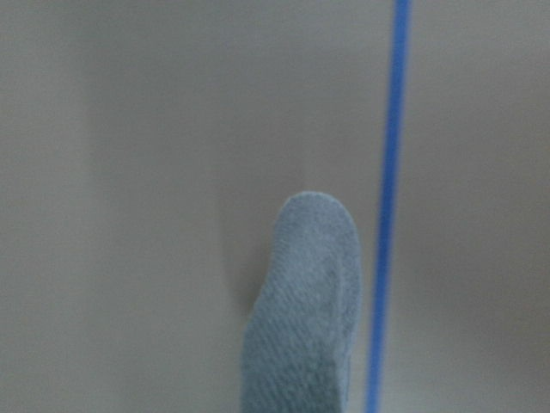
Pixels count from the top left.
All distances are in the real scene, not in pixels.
Q1. Please estimate how far pixel [368, 169] lies from pixel [331, 128].
A1. About 0.037 meters.

Q2. Please estimate how far pixel [473, 285] lies from pixel [283, 33].
A2. About 0.215 meters.

Q3. Please estimate how far pixel [531, 351] lies from pixel [113, 318].
A3. About 0.301 meters.

Q4. Distance of pixel [531, 351] from the lens?
A4. About 0.289 meters.

Q5. Is pixel [113, 318] more distant from the camera than 0.2 meters? Return a boolean.
A5. True

Q6. Along the viewing direction, how far away is pixel [523, 336]?
A6. About 0.287 meters.

